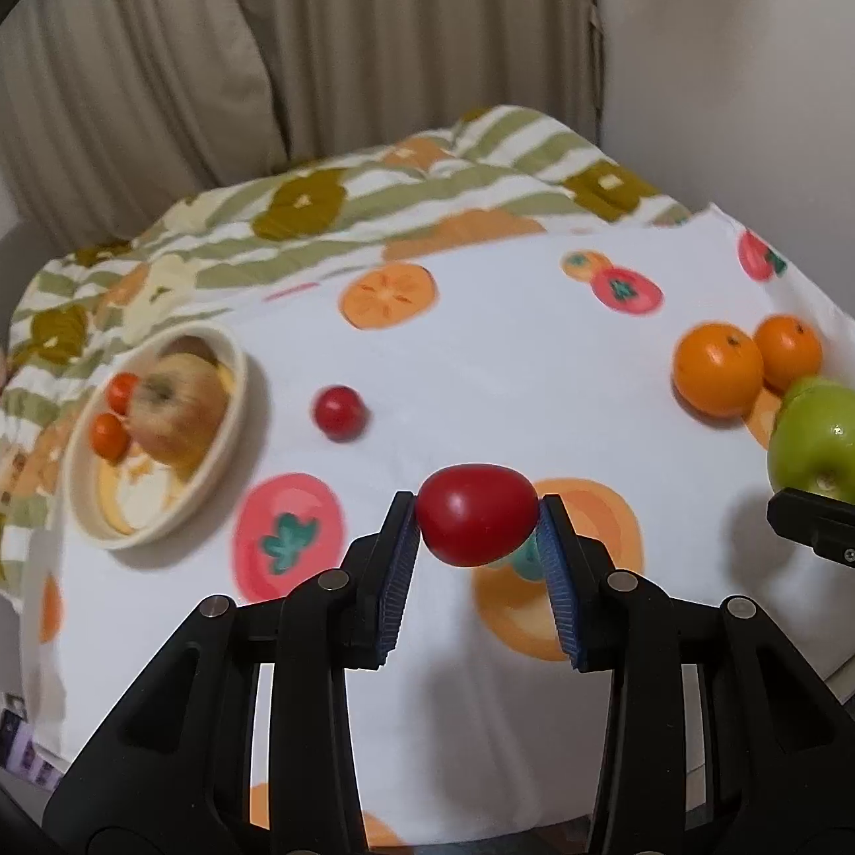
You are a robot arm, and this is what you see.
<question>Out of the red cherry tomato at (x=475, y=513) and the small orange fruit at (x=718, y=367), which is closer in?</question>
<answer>the red cherry tomato</answer>
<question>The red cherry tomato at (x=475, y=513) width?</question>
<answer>34 millimeters</answer>
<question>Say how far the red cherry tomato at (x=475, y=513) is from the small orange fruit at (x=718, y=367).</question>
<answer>178 millimeters</answer>
